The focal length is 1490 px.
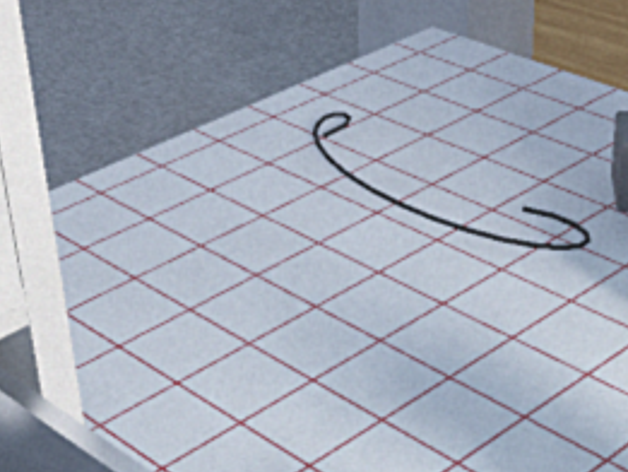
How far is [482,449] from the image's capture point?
602 mm

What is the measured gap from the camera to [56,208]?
796 mm

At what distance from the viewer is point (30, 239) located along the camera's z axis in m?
0.497

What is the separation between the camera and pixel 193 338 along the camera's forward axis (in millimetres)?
682

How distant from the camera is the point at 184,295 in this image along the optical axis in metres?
0.715
